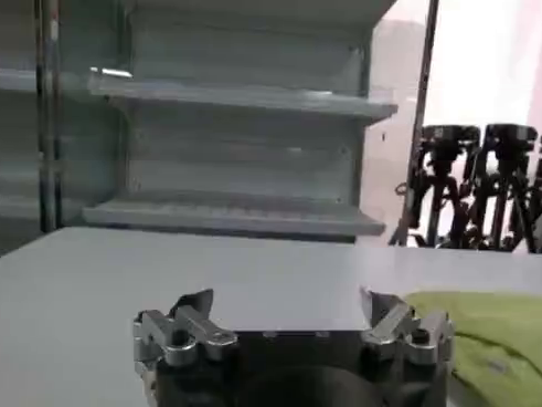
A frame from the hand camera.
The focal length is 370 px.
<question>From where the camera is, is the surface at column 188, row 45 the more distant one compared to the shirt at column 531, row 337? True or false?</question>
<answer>True.</answer>
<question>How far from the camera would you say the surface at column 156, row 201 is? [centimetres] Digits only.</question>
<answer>120.4</answer>
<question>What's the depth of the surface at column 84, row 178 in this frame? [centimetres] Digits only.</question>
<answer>107.6</answer>
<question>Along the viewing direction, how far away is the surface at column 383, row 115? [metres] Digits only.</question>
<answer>1.088</answer>
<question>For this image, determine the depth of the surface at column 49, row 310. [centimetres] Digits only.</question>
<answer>34.5</answer>
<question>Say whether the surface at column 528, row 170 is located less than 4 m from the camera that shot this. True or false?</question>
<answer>True.</answer>
